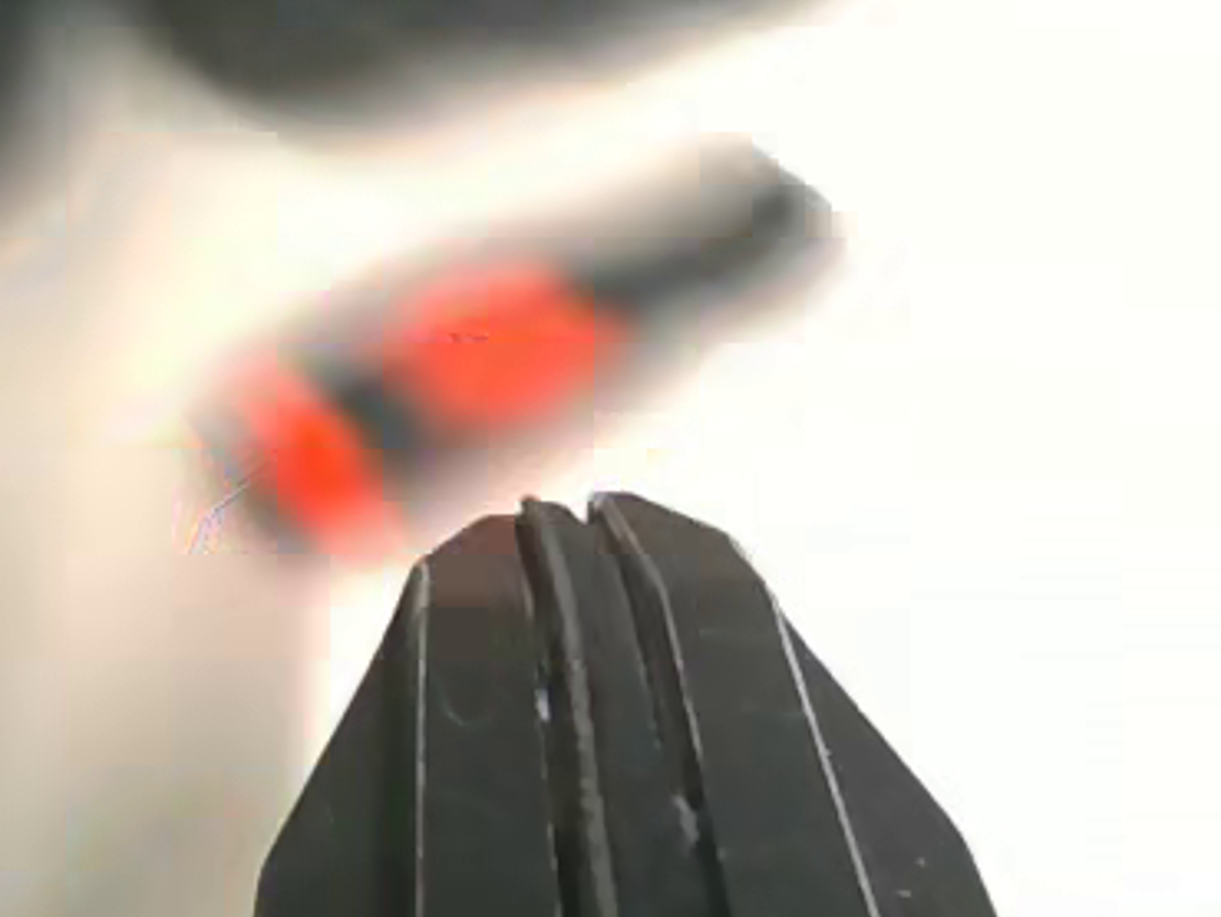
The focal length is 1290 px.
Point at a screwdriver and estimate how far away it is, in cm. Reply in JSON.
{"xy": [338, 430], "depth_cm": 16.8}
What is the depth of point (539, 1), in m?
0.195
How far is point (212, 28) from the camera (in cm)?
17.8
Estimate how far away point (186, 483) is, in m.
0.161
